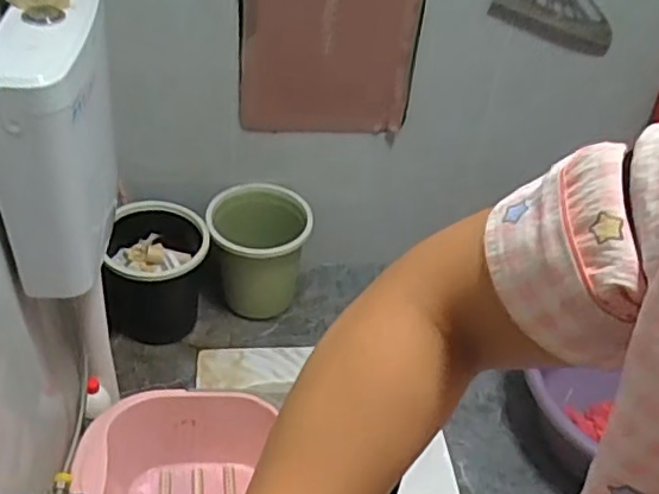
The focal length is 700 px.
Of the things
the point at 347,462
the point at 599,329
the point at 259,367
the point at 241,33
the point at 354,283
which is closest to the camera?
the point at 599,329

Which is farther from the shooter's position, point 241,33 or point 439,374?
point 241,33

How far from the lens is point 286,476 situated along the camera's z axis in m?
0.288

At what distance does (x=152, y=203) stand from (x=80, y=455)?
2.132 ft

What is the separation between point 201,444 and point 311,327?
1.524ft

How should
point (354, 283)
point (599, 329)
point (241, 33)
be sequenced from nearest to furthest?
1. point (599, 329)
2. point (241, 33)
3. point (354, 283)

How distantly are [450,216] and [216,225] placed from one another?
59.5cm

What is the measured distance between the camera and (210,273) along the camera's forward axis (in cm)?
160.3

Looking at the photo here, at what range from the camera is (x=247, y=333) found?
5.611ft

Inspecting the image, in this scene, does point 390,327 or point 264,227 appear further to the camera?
point 264,227

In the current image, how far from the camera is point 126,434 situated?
1299 mm

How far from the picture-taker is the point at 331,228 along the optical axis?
5.762 feet

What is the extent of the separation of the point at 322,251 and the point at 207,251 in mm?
340

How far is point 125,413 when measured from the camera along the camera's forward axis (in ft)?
4.188

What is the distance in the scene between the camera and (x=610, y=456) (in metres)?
0.262

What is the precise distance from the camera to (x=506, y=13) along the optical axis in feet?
4.476

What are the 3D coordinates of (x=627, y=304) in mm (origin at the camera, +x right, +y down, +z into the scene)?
(104, 20, 247)

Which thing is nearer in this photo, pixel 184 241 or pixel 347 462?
pixel 347 462

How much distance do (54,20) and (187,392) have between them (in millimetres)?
693

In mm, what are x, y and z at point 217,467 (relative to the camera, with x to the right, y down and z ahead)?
(-228, 449, 1396)

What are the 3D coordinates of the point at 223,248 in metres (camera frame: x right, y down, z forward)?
(-0.239, 0.005, 1.558)

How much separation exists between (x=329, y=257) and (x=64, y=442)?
800 millimetres

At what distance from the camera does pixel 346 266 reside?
1.841 m
